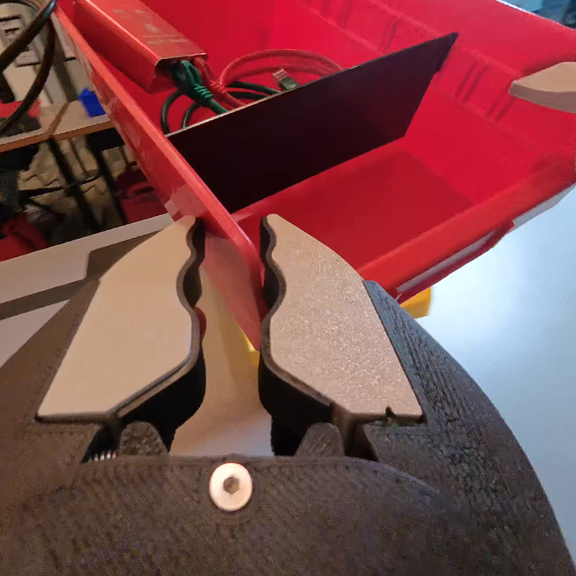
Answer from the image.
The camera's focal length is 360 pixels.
extra depth of pixel 486,274 over pixel 180,137: 14 inches
extra depth of pixel 211,54 over pixel 475,546: 9 inches
extra depth of pixel 495,118 over pixel 182,402: 6 inches
camera-to-pixel 349,401 distance: 3 inches
d(pixel 211,54, pixel 475,546): 14 inches
